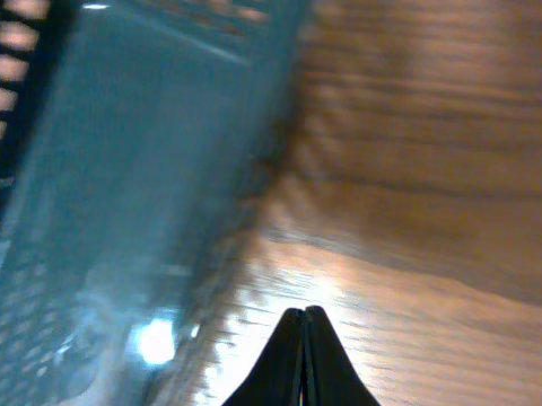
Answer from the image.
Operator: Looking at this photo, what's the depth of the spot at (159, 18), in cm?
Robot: 15.4 cm.
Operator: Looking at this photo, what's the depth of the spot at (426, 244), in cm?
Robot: 13.4 cm.
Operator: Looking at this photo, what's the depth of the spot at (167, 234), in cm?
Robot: 15.7 cm.
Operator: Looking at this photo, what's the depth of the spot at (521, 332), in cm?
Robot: 12.8 cm.
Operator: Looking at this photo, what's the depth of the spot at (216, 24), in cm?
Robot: 15.0 cm.
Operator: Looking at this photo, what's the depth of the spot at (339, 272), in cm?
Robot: 14.3 cm.
